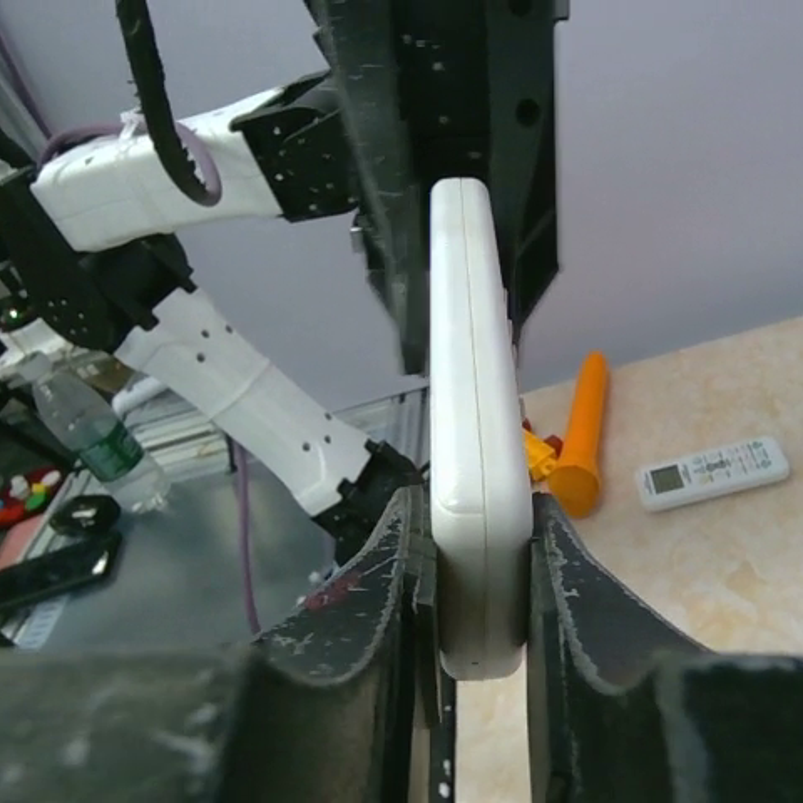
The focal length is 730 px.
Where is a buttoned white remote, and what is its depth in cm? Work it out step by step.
Position in the image: (738, 467)
Endpoints: (639, 491), (784, 455)
Size in the image = sqrt((784 - 639)^2 + (491 - 455)^2) = 149 px
Real size ≈ 12.9 cm
Depth = focal length * real size / size in the image = 730 * 12.9 / 149 = 63.2 cm
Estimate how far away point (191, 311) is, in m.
0.523
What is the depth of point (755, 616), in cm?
54.7
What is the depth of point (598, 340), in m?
0.884
